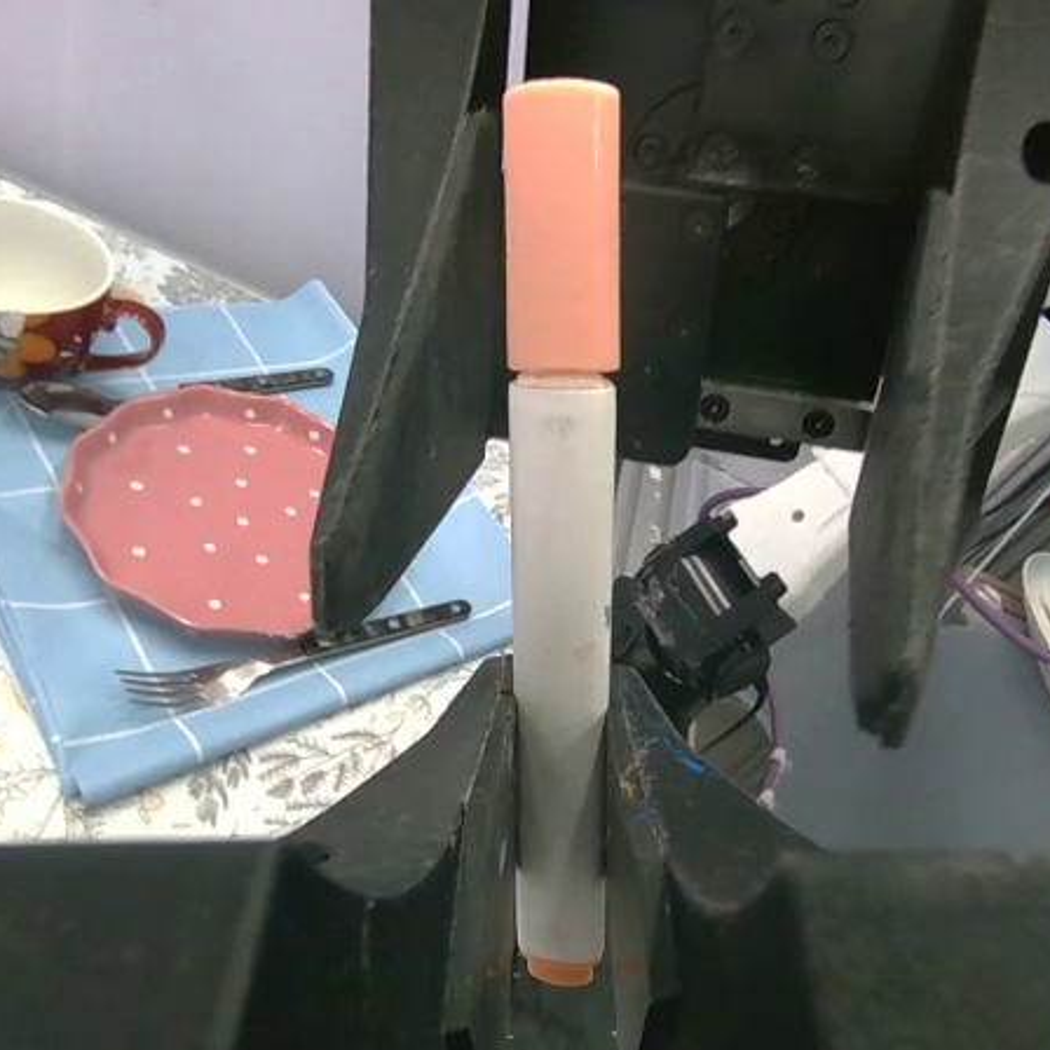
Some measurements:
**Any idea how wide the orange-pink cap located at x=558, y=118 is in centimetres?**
About 1.3 cm across.

